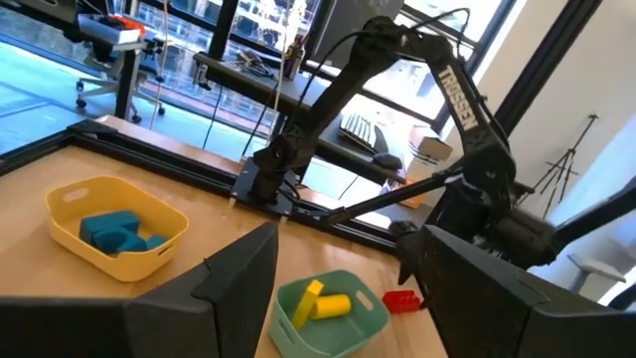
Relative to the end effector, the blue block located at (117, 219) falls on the left.
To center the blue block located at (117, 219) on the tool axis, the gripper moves 28 centimetres to the left and 14 centimetres down.
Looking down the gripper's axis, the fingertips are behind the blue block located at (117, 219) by 29 centimetres.
